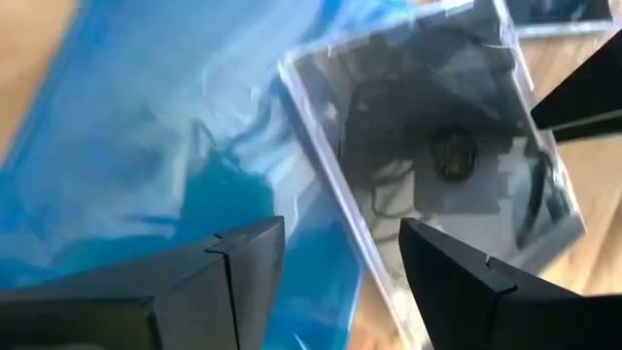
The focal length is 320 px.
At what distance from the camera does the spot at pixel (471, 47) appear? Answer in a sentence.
From where the picture was taken, the spot at pixel (471, 47) is about 167mm away.
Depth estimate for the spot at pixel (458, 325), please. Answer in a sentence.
Measured from the camera, the spot at pixel (458, 325) is 71mm away.
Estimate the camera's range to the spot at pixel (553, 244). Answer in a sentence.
The spot at pixel (553, 244) lies at roughly 173mm from the camera.
